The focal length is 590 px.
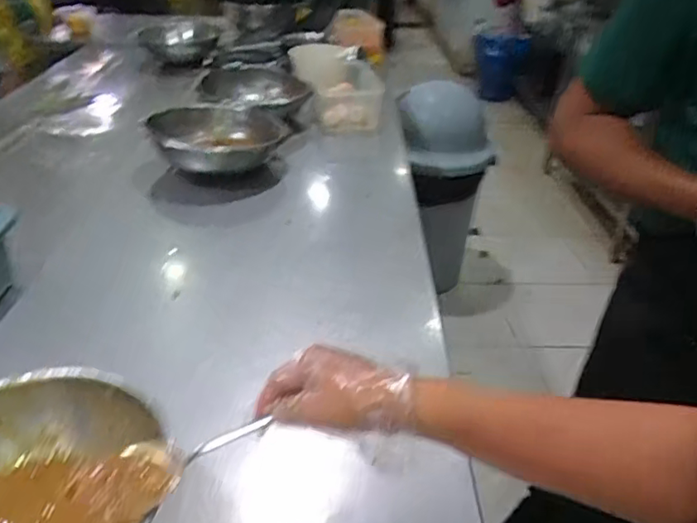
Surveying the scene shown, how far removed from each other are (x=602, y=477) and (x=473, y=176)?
195.5cm

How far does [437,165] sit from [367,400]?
5.455 ft

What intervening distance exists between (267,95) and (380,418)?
1.257m

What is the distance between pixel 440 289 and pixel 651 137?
75.89 inches

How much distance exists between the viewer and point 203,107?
1320 mm

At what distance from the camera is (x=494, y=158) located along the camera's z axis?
2311 millimetres

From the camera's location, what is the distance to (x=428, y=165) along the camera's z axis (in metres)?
1.963

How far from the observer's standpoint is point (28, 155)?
61.35 inches

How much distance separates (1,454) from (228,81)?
46.35 inches

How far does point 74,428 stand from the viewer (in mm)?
573

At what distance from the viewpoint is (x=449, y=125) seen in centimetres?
239.7

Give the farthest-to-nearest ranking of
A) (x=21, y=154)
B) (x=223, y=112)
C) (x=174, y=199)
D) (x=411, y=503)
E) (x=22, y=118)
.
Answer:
(x=22, y=118) → (x=21, y=154) → (x=223, y=112) → (x=174, y=199) → (x=411, y=503)

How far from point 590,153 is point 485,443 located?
55.1cm

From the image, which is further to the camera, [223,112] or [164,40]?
[164,40]

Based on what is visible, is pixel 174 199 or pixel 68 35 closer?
pixel 174 199

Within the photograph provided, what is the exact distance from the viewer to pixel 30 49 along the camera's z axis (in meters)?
2.217

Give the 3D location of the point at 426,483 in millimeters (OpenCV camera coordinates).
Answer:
(109, 309, 814)

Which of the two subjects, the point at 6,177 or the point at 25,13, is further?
the point at 25,13

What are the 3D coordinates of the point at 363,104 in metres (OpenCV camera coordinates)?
(0.037, -0.383, 1.429)

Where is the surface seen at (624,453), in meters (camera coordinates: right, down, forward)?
(0.173, 0.120, 0.367)

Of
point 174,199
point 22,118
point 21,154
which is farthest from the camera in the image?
point 22,118

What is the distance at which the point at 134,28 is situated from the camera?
7.366ft

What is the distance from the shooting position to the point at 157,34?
1916 millimetres
